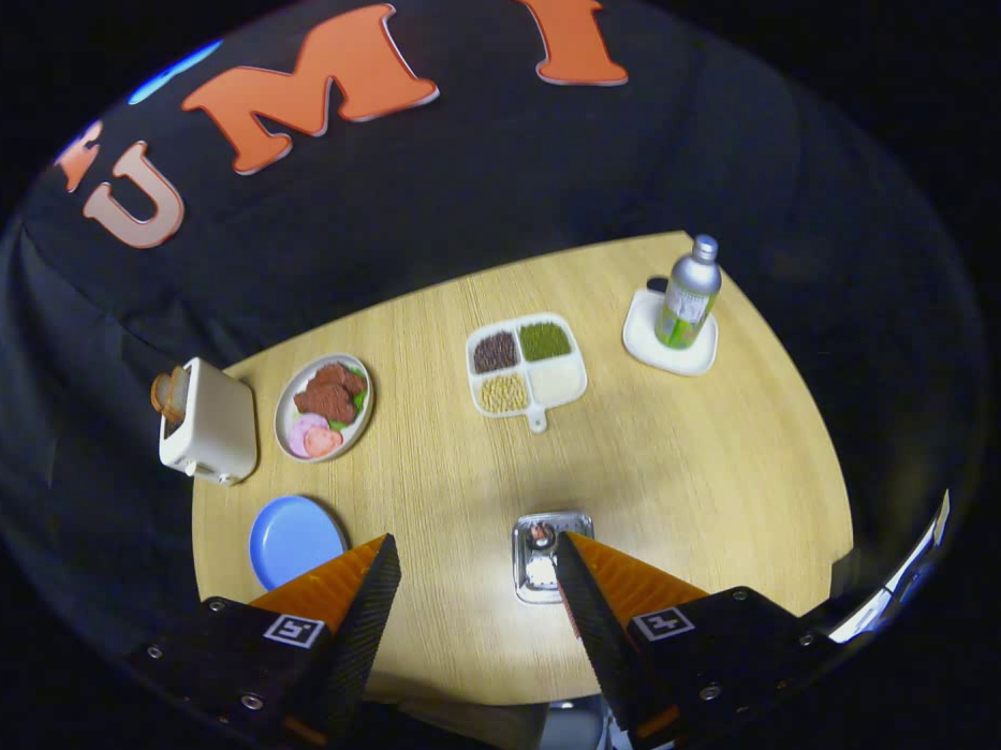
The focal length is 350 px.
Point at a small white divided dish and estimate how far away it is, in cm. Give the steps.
Pixel: (548, 371)
Opposite edges: (470, 390), (583, 360)
Size in the image = √((583 - 470)² + (390 - 360)²) = 117 px
Physical size ≈ 15.5 cm
Distance from the camera = focal length × physical size / size in the image = 350 × 15.5 / 117 = 46.4 cm
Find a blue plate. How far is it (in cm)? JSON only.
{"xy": [296, 534], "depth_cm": 42.5}
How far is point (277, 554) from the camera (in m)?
0.417
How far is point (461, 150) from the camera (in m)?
0.377
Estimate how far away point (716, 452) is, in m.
0.336
